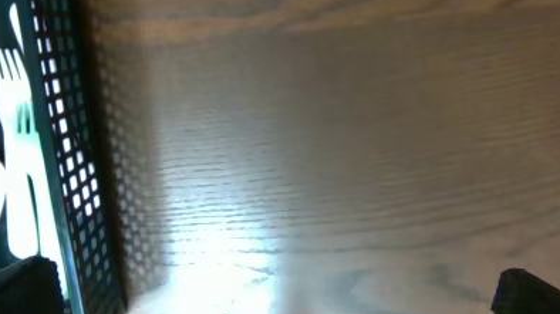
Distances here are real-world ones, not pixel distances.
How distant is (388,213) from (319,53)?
12.7 centimetres

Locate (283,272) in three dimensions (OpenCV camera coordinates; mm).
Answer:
(3, 88, 360)

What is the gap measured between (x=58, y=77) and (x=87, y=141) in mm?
57

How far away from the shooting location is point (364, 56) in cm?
31.0

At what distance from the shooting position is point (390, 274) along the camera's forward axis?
356 millimetres

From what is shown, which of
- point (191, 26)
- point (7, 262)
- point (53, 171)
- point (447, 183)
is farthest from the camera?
point (7, 262)

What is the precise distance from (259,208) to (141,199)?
0.089m

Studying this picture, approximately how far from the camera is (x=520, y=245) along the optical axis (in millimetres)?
343

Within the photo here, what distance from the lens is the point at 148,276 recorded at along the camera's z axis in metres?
0.367

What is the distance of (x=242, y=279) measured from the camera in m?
0.363

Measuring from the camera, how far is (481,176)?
33.0 centimetres

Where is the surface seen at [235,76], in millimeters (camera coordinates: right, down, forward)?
(-31, -57, 319)

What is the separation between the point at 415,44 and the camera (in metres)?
0.307

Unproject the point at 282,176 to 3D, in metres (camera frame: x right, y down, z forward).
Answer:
(0.002, 0.014, 0.338)

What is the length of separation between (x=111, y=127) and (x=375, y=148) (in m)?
0.191

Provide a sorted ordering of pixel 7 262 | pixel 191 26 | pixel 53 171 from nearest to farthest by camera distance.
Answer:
pixel 53 171, pixel 191 26, pixel 7 262

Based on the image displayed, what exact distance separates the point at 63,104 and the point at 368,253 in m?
0.236

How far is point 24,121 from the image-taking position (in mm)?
323

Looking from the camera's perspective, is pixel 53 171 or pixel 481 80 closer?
pixel 53 171

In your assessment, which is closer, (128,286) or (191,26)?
(191,26)

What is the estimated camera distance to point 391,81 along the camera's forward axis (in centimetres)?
31.4

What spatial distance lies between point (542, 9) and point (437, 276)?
0.662ft

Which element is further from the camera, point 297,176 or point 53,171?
point 297,176
